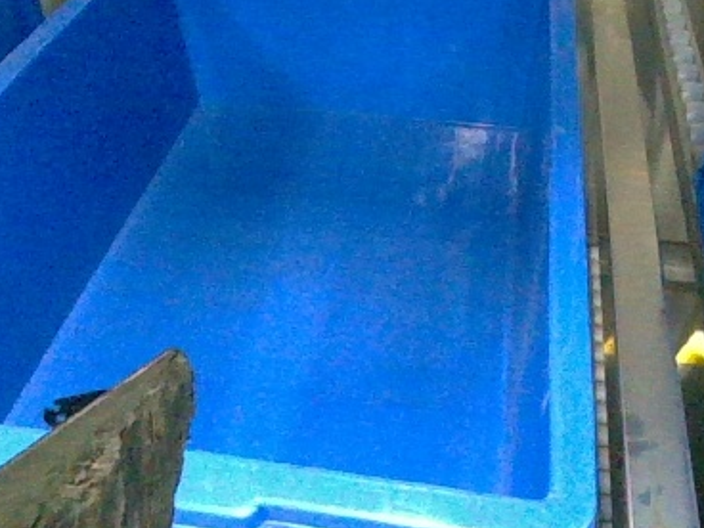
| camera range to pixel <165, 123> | 688 mm |
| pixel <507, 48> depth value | 664 mm |
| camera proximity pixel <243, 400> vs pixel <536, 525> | Pixel <536, 525> |
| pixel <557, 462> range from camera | 281 mm |
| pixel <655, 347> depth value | 454 mm |
